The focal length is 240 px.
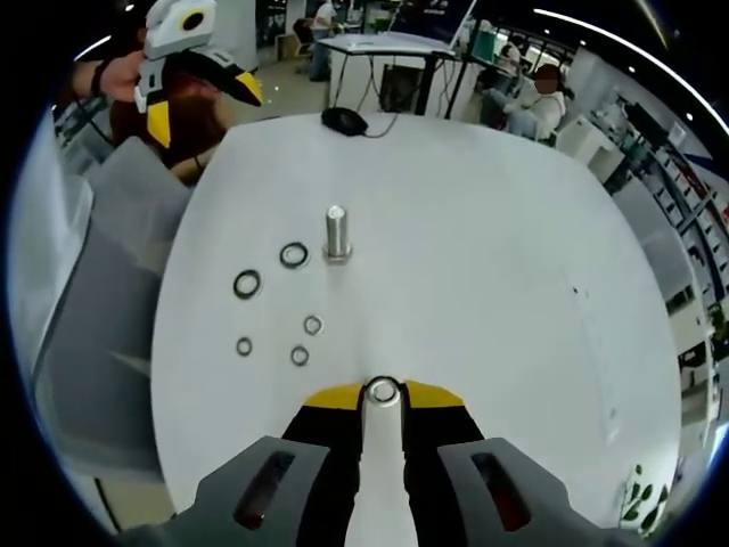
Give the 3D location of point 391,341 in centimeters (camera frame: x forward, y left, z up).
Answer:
(22.7, -1.7, -6.1)

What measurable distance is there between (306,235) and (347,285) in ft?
0.272

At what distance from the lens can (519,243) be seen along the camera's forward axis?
31.0 centimetres

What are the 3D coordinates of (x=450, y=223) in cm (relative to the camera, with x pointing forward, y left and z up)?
(30.9, -10.3, 7.2)

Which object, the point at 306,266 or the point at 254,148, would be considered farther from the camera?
the point at 254,148

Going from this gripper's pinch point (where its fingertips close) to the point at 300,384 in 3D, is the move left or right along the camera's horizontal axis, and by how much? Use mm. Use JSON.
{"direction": "left", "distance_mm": 71}

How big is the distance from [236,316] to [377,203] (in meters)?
0.223

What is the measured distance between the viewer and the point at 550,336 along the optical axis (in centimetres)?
24.2

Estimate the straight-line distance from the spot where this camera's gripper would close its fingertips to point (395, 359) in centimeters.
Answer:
9.5

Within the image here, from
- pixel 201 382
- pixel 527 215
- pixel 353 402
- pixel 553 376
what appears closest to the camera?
pixel 353 402

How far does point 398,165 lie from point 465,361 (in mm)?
305

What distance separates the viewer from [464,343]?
0.231m

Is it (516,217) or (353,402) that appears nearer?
(353,402)

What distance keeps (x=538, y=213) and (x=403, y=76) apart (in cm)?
225.0

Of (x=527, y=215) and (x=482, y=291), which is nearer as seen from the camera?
(x=482, y=291)

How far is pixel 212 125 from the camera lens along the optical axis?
53.8 cm

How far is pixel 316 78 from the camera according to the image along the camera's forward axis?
2.540 metres

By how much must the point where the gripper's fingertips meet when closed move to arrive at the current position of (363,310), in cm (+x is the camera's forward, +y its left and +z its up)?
(11.4, 1.4, 2.9)

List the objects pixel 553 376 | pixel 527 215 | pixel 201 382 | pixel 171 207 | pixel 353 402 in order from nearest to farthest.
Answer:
pixel 353 402
pixel 201 382
pixel 553 376
pixel 171 207
pixel 527 215

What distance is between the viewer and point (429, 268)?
271 millimetres

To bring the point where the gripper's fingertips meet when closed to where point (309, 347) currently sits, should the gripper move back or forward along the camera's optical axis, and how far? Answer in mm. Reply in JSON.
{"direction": "forward", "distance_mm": 90}

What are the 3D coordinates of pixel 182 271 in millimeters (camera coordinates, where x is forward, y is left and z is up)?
(237, 242, 7)

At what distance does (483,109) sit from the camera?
5.358ft

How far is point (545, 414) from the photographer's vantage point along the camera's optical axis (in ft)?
0.636

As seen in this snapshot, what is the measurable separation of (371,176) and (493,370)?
307mm

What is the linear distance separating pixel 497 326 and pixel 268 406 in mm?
251

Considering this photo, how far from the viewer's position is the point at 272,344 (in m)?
0.213
